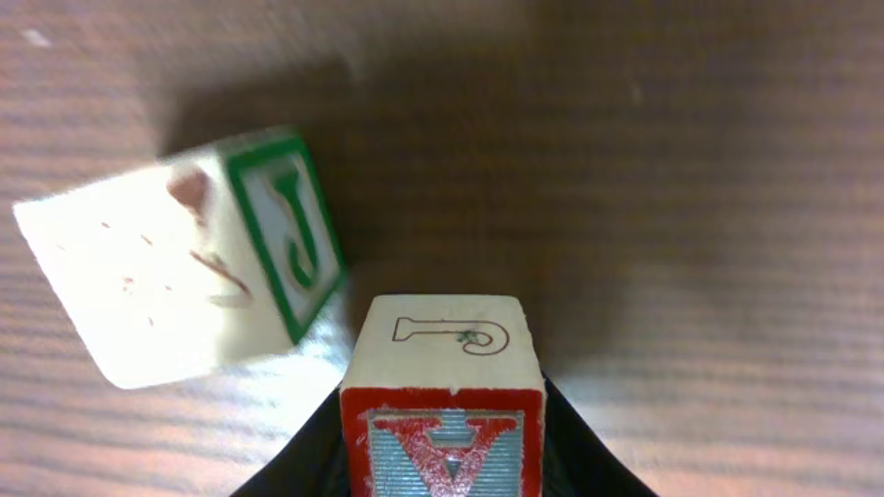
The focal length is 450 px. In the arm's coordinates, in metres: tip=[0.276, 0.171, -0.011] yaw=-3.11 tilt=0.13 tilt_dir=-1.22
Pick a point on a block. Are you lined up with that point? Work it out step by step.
Block: at (444, 395)
Going straight down, the gripper lands at: (438, 397)
Gap right in the picture ≈ 0.003 m
Gap up in the picture ≈ 0.021 m
Picture right, in the arm's axes = (cos(yaw), sin(yaw)) = (cos(-3.11), sin(-3.11)) = (-1.000, -0.032)
Picture up, in the arm's axes = (-sin(yaw), cos(yaw)) = (0.032, -1.000)
Move = gap right × picture right + gap up × picture up = 0.003 × (-1.000, -0.032) + 0.021 × (0.032, -1.000) = (-0.002, -0.021) m
Goal = tip + move = (0.276, 0.171) + (-0.002, -0.021) = (0.274, 0.150) m
Length of the move = √((-0.002)² + (-0.021)²) = 0.021 m
Lined up (within 0.02 m)? 0.021 ≥ 0.02, so no
